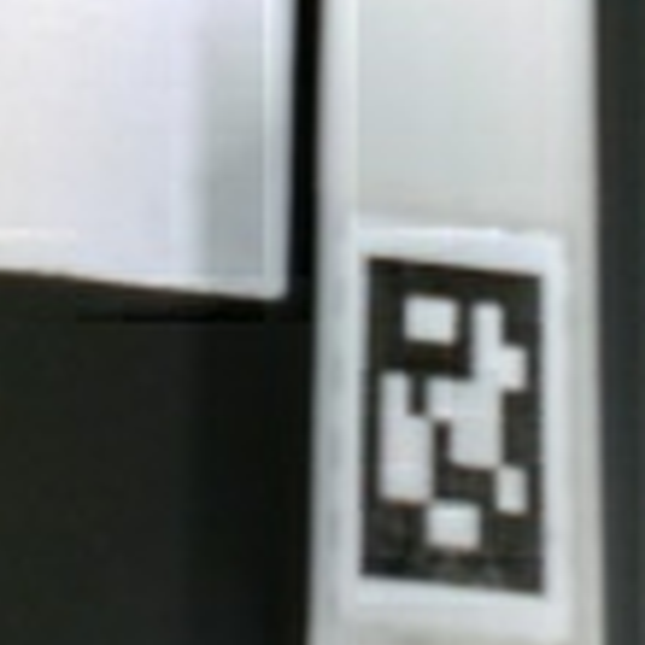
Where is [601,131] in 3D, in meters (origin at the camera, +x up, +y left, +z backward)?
(0.016, -0.041, -0.133)

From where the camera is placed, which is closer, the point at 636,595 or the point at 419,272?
the point at 419,272

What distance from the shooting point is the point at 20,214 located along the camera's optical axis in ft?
0.436

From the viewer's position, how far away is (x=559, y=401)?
0.099 metres

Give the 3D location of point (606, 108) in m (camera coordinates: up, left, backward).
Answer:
(0.018, -0.042, -0.134)

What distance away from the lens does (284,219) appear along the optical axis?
0.132 metres

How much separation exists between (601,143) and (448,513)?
52 millimetres

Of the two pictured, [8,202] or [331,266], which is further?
[8,202]

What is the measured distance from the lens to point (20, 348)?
131mm

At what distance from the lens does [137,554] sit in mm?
127

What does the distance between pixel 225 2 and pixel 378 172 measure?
0.142 ft

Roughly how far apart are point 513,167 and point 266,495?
0.148ft

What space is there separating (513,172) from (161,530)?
56 mm

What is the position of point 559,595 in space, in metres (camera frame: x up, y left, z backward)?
(-0.016, -0.025, -0.096)

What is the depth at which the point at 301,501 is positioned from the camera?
127mm

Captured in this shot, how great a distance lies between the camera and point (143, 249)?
132 mm

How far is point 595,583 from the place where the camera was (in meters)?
0.096

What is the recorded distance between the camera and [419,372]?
9.9 cm

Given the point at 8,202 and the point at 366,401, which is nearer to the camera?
the point at 366,401

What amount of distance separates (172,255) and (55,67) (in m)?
0.023

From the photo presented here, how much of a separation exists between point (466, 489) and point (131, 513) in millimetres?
51
